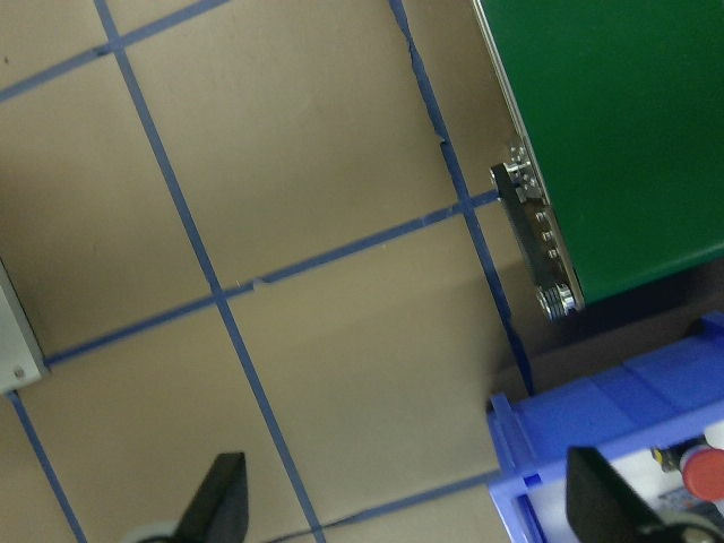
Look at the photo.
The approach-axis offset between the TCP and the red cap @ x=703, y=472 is 21.2 cm.
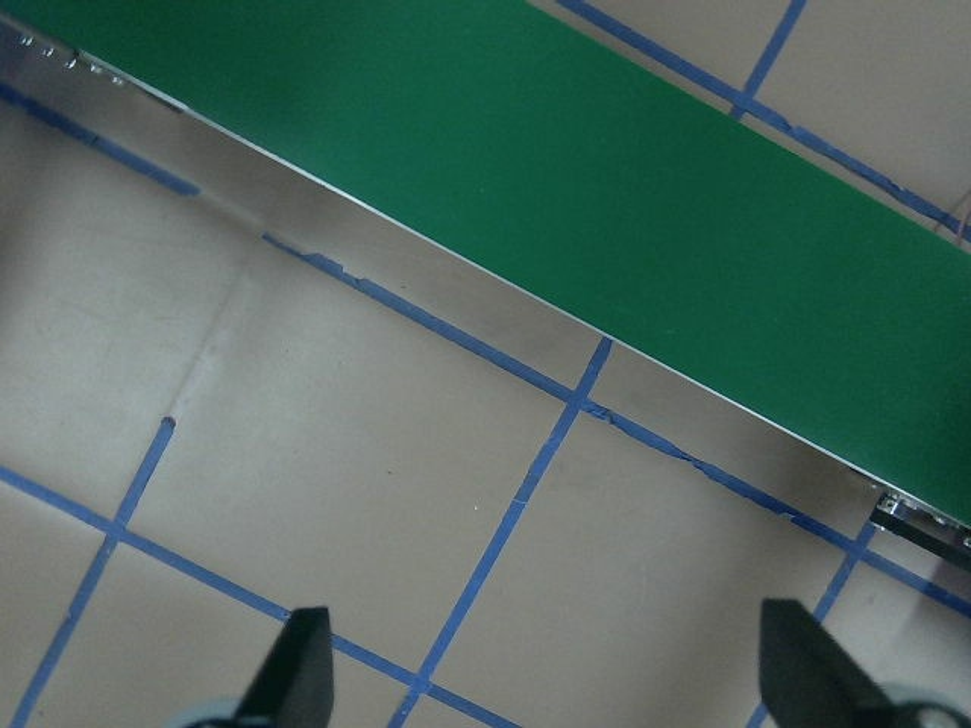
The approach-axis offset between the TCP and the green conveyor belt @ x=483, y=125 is 27.4 cm.
